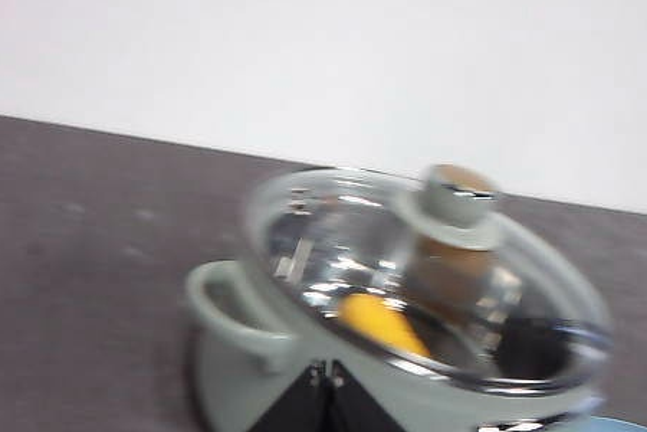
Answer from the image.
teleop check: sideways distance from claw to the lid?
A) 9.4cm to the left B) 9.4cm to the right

B

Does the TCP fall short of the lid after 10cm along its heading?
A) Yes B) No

A

